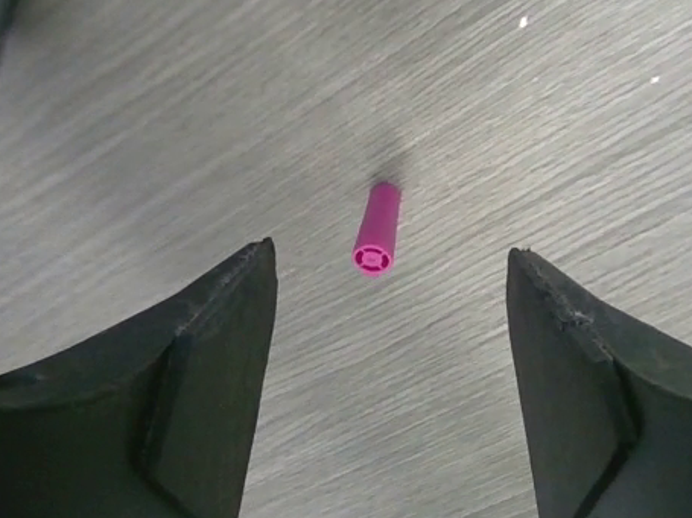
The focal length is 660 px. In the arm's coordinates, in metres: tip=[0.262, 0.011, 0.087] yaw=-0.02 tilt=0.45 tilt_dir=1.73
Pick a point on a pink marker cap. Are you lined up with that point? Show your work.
Pink marker cap: pixel (376, 230)
Spot straight below the gripper: (411, 137)
Gap right in the image ≈ -0.009 m
Gap up in the image ≈ -0.020 m
Image right, in the arm's axes = (cos(yaw), sin(yaw)) = (cos(-0.02), sin(-0.02)) = (1.000, -0.020)
Image up, in the arm's axes = (-sin(yaw), cos(yaw)) = (0.020, 1.000)
Move = gap right * image right + gap up * image up = -0.009 * (1.000, -0.020) + (-0.020) * (0.020, 1.000) = (-0.009, -0.020) m
Target = tip + move = (0.262, 0.011) + (-0.009, -0.020) = (0.253, -0.009) m
Distance to move = sqrt((-0.009)^2 + (-0.020)^2) = 0.022 m
Lined up (within 0.02 m)? 0.022 >= 0.02, so no
